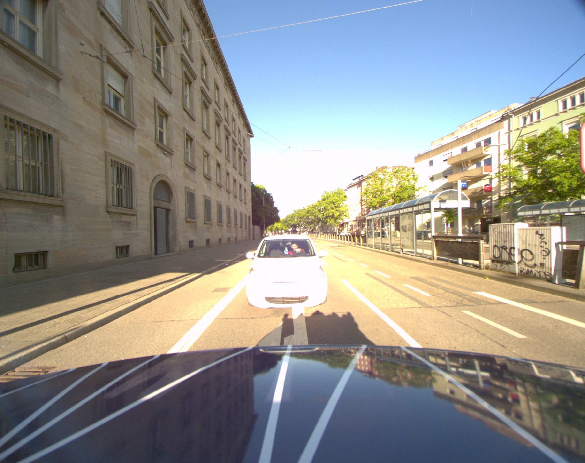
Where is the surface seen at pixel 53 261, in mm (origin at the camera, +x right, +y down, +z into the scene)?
(-7488, 955, 6795)

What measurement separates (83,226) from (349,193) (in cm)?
6813

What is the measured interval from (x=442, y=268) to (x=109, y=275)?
1236 cm

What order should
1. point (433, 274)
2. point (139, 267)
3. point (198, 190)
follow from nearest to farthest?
point (433, 274), point (139, 267), point (198, 190)

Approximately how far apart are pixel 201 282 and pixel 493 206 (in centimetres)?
3840

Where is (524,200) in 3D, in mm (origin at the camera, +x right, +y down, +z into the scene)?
(25891, -3472, 25014)

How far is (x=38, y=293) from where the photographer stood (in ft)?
18.6

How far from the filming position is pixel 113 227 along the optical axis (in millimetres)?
9123

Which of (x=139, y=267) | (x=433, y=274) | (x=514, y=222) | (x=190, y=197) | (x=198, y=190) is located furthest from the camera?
(x=514, y=222)

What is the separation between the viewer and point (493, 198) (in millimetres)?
30461

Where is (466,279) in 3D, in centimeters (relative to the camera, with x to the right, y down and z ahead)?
(542, 150, 694)

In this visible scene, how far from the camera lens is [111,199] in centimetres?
903

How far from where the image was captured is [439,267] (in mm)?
8397

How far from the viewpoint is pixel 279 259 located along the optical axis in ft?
20.3

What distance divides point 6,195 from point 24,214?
57 centimetres

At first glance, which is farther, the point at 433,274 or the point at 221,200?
the point at 221,200

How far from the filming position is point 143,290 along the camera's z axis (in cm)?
620

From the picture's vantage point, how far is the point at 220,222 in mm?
22667

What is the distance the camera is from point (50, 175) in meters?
6.72

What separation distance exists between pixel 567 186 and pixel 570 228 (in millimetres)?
10412

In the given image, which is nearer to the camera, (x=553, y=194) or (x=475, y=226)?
(x=553, y=194)

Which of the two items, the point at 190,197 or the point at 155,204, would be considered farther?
the point at 190,197

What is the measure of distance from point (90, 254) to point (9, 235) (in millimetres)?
2429
